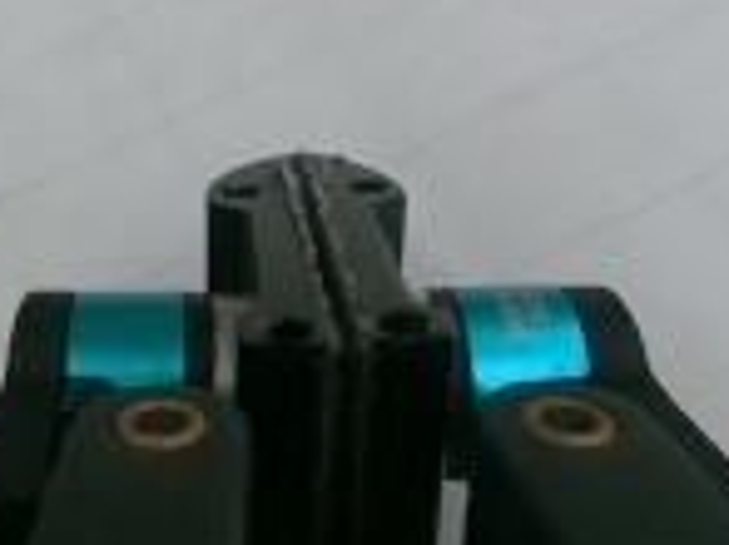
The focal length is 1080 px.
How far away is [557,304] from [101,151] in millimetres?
76

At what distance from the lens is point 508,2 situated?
5.66 inches

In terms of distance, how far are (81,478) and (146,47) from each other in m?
0.095

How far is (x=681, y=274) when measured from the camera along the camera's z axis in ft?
0.404

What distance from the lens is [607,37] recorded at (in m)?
0.140

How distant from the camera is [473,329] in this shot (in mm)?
78

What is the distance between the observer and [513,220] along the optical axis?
128 millimetres

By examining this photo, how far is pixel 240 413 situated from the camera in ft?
0.220

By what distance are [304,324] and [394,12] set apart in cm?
8.0

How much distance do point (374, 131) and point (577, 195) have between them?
25mm

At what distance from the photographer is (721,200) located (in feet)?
0.417

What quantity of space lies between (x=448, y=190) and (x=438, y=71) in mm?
18

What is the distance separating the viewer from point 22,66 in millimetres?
144

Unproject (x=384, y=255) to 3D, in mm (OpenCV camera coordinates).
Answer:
(1, -1, 82)

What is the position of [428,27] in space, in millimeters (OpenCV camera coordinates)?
(8, -32, 142)

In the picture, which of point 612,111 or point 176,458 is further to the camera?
point 612,111

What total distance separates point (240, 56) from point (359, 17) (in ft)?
0.055

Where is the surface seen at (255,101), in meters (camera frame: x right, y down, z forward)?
(-0.014, -0.022, 0.138)

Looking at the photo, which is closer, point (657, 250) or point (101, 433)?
point (101, 433)

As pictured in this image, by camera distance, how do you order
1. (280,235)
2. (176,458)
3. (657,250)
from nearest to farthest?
(176,458)
(280,235)
(657,250)

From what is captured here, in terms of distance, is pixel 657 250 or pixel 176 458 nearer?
pixel 176 458

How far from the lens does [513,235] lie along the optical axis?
12.7 cm

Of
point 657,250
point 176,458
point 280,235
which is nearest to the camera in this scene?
point 176,458
